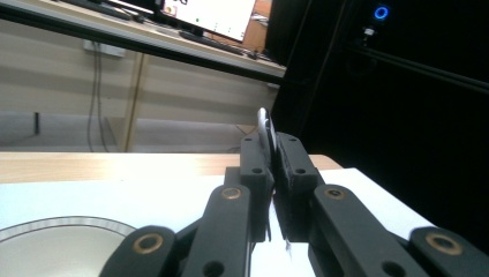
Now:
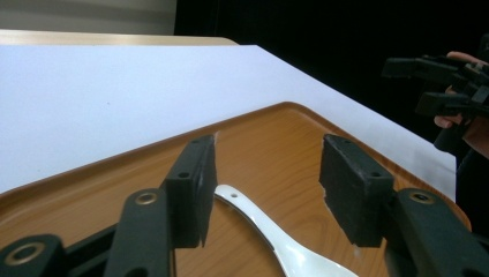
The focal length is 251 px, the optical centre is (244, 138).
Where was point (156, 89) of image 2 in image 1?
hidden
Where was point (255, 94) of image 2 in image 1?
hidden
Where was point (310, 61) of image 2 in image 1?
[399, 173]
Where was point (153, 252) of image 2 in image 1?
on the gripper
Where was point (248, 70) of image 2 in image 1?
hidden
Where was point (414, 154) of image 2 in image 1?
out of view
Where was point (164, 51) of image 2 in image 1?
hidden
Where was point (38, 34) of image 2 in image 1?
[200, 157]
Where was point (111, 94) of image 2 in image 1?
hidden
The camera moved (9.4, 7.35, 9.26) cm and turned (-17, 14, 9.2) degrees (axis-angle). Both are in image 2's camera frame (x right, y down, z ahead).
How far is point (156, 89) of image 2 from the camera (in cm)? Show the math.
Match in image 1: hidden, so can't triangulate
Depth: about 31.7 cm
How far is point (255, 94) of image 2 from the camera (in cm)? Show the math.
Match in image 1: hidden, so can't triangulate
Depth: about 40.5 cm
